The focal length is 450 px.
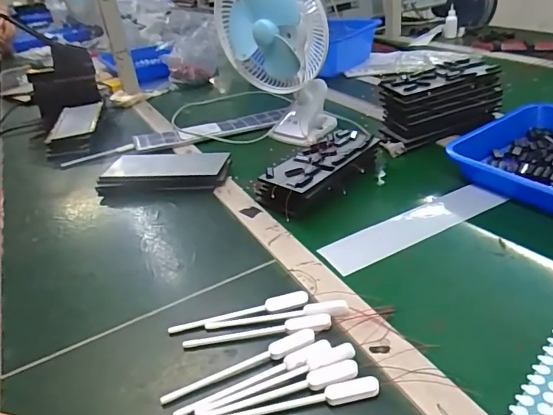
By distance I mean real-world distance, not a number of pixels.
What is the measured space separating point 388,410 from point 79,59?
107.0cm

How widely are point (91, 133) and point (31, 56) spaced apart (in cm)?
126.1

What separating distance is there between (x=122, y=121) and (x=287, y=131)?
40.7cm

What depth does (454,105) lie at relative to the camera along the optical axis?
0.754 m

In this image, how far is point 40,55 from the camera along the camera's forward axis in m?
1.879

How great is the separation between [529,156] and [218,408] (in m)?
0.564

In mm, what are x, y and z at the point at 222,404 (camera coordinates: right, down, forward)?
(-45, 165, 392)

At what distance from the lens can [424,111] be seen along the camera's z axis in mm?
739

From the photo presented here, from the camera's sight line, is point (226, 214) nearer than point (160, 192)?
Yes

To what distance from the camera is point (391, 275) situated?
20.14 inches

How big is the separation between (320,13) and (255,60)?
14.2 cm

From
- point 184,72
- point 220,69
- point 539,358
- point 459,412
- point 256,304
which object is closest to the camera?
point 459,412

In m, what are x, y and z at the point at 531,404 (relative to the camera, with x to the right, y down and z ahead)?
(0.204, 0.157, 0.358)

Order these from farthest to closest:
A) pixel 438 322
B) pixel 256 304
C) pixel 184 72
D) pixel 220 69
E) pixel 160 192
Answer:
pixel 220 69 > pixel 184 72 > pixel 160 192 > pixel 256 304 > pixel 438 322

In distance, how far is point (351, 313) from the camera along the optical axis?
457 mm

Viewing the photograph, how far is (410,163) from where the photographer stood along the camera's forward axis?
74.9 cm

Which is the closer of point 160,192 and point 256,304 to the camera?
point 256,304

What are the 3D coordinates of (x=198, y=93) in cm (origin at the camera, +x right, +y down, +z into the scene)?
(-21.3, -31.2, 123.0)

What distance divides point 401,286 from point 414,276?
0.078ft

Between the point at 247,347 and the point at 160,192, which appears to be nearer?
the point at 247,347

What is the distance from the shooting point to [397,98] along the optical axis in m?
0.738

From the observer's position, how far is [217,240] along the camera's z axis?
0.593m

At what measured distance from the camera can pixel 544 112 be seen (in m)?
0.731
